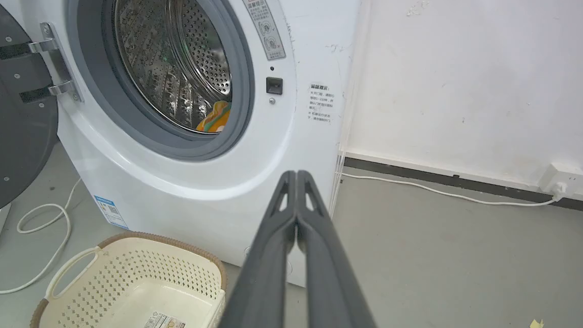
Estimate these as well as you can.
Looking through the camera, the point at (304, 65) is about 29.0 centimetres away.
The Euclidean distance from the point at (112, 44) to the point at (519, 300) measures 106.2 centimetres.
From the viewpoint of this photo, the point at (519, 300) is 57.5 centimetres away.
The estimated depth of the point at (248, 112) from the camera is 37.4 centimetres.
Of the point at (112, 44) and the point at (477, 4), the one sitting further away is the point at (477, 4).
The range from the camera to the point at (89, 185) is 61.2 centimetres.
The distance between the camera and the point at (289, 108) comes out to 34.5 centimetres.
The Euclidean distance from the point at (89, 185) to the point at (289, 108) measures 59.0 centimetres.
